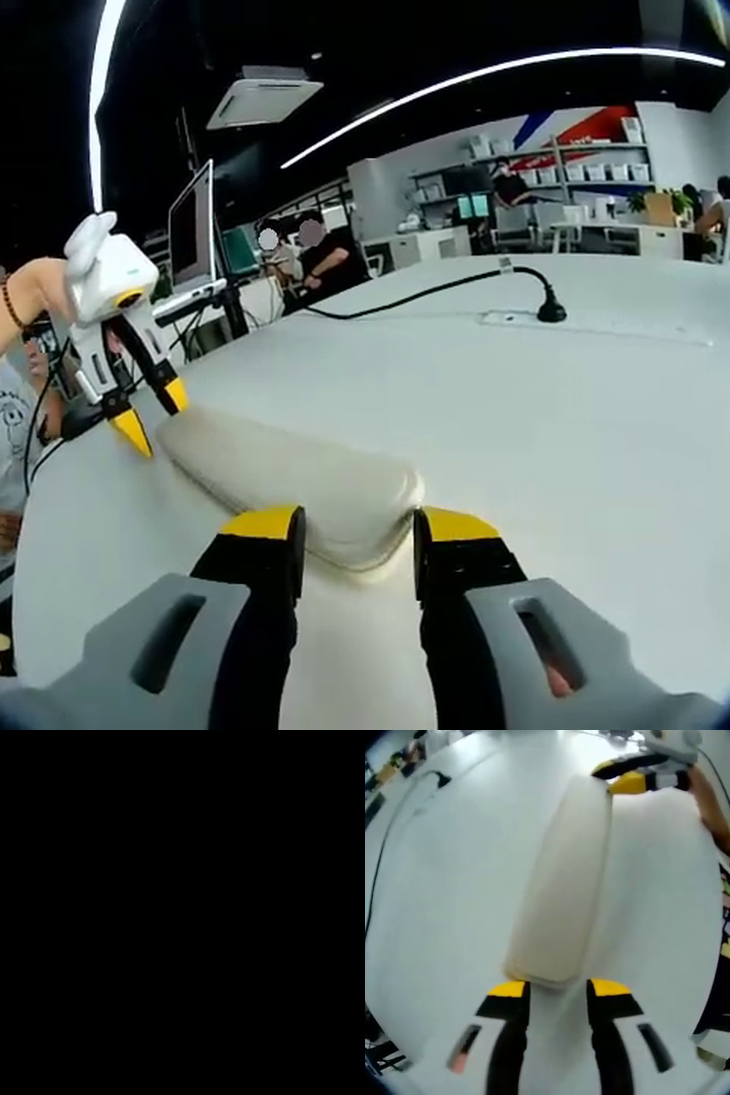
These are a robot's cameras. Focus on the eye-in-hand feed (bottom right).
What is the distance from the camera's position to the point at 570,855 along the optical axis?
0.115m

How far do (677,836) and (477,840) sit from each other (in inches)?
11.25

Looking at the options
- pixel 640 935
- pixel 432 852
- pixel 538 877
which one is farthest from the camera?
pixel 432 852

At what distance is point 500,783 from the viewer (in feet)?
0.633

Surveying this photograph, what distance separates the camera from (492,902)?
5.78 inches

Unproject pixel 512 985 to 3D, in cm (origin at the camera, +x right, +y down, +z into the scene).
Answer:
(-2.4, 4.9, 9.8)

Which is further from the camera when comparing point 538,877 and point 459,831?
point 459,831

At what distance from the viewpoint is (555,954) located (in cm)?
10.9

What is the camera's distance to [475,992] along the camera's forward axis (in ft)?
0.421

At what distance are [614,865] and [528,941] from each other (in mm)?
118

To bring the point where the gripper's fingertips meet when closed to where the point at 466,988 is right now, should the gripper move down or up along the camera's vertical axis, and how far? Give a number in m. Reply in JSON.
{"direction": "down", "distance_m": 0.026}

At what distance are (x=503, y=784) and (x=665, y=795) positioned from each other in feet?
1.052

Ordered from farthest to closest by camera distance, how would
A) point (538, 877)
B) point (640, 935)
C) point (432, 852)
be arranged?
point (432, 852) > point (640, 935) > point (538, 877)

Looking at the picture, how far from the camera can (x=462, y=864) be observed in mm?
158

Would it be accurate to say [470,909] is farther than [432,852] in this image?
No

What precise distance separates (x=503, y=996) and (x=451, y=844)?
0.188m

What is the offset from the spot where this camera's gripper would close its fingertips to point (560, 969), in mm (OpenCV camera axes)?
(2, -8, -16)

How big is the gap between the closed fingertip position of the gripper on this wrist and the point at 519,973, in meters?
0.034

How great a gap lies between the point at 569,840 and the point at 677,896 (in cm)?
14.4

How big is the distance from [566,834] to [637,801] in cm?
18.3

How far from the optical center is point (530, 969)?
106 mm

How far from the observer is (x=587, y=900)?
11.6 cm

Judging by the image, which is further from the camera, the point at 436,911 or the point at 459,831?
the point at 459,831

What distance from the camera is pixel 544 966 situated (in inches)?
4.22

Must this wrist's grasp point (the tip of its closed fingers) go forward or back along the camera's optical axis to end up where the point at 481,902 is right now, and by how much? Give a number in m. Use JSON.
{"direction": "forward", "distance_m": 0.022}

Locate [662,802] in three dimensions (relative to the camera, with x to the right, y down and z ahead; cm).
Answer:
(20.9, -20.6, 18.3)

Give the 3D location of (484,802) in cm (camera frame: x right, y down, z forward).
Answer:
(-9.8, -16.1, 18.2)
